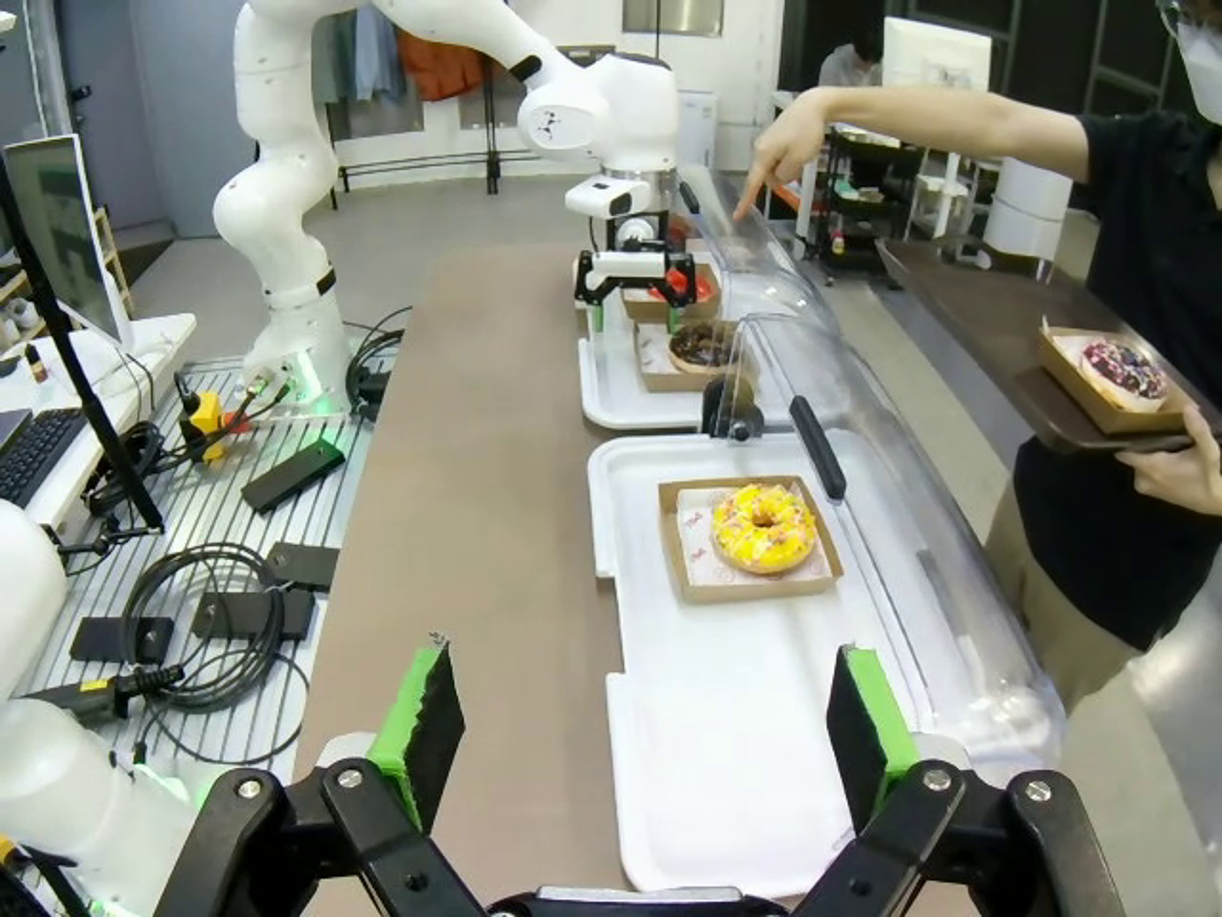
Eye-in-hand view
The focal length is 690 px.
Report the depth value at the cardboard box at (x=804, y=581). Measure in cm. 56.9
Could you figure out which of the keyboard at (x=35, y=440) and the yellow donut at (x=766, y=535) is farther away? keyboard
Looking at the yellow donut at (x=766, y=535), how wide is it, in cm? 9.1
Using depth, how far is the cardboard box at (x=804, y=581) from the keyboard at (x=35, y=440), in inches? 44.5
